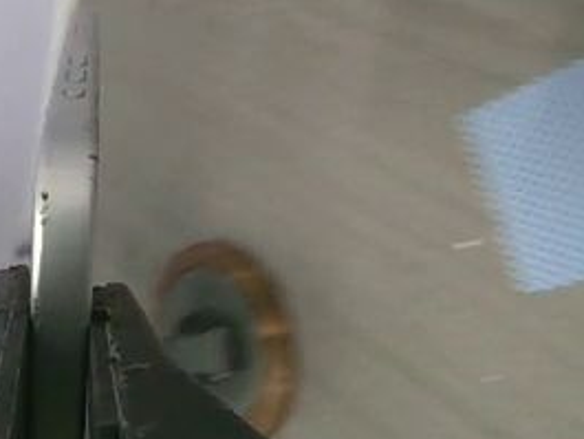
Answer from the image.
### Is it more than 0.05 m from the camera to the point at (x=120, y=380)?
yes

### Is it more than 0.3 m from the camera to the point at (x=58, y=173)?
no

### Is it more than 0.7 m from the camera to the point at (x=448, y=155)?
no

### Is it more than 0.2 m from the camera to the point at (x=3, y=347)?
no

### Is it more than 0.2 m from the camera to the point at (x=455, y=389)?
yes

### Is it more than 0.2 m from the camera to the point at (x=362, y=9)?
yes

